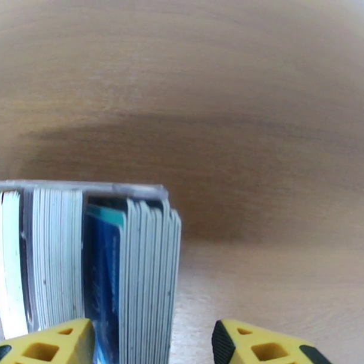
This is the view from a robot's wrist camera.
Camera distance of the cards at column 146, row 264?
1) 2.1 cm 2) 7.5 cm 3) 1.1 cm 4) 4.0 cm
2) 7.5 cm
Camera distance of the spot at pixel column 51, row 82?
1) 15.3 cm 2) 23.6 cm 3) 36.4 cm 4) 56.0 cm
1) 15.3 cm
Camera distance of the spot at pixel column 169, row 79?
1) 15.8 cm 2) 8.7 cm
1) 15.8 cm
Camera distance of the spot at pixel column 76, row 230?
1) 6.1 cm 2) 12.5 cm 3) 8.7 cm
3) 8.7 cm
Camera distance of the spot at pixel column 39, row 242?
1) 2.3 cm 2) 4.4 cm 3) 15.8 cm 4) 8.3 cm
4) 8.3 cm
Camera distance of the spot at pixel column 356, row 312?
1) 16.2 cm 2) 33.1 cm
1) 16.2 cm
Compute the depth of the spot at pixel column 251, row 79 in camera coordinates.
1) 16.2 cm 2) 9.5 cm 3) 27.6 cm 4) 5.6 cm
1) 16.2 cm
